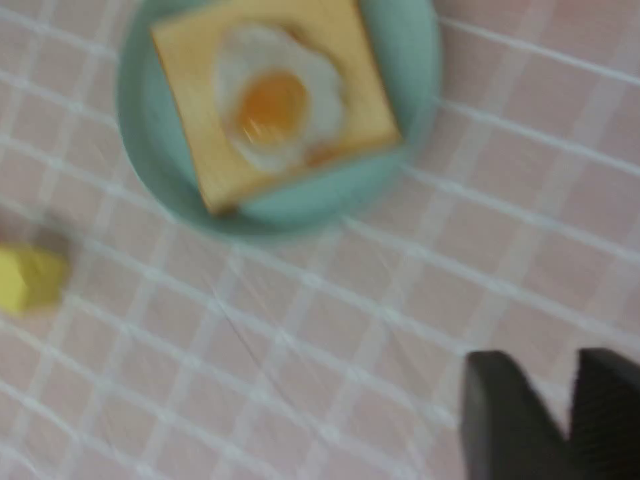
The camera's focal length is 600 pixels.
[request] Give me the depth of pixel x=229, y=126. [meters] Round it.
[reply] 0.33 m
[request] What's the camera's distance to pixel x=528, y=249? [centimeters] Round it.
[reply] 32 cm
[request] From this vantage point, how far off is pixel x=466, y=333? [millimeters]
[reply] 326 mm
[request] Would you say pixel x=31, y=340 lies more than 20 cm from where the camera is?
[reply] Yes
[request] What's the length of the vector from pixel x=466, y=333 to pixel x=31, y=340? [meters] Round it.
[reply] 0.29 m
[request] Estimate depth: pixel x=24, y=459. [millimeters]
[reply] 407 mm
